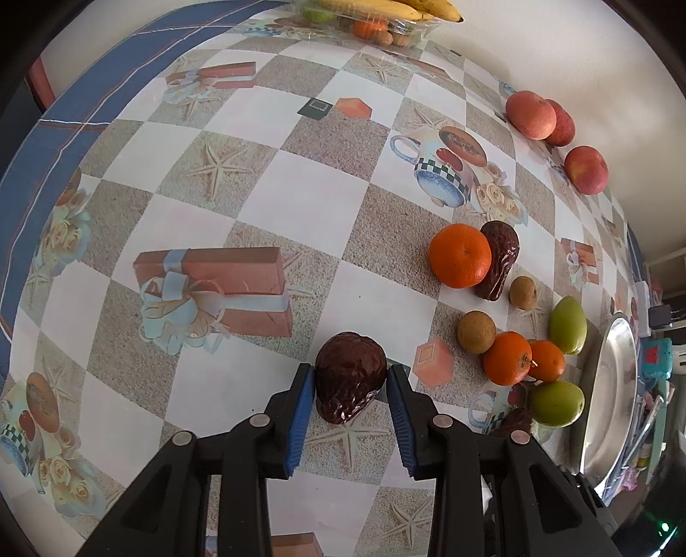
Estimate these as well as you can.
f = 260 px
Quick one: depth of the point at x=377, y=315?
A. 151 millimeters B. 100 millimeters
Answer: A
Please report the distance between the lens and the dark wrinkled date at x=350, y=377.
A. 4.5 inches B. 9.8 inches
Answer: A
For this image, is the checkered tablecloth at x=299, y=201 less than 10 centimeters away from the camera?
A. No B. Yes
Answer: A
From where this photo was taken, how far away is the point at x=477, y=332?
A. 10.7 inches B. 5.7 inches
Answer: B
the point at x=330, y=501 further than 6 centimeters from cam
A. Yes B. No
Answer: A
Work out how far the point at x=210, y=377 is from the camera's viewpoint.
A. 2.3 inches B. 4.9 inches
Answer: B
